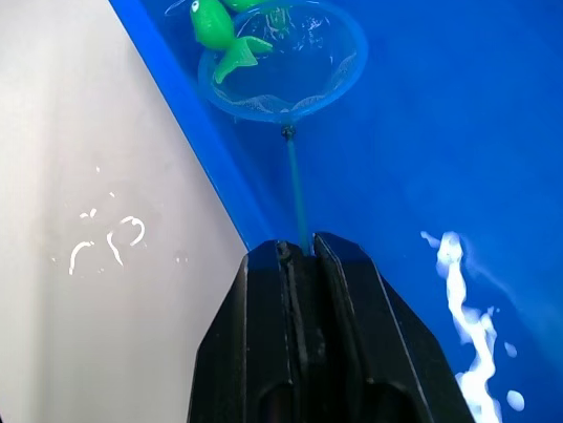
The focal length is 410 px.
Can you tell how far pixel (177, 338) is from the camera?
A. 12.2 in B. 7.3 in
B
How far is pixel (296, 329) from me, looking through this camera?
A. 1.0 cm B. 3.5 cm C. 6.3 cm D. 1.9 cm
C
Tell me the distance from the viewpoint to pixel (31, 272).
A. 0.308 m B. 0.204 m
B
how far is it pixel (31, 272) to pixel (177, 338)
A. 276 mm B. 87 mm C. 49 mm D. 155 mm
B
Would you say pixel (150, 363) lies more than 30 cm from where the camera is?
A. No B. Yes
A
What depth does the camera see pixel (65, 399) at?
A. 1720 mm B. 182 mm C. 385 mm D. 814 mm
B
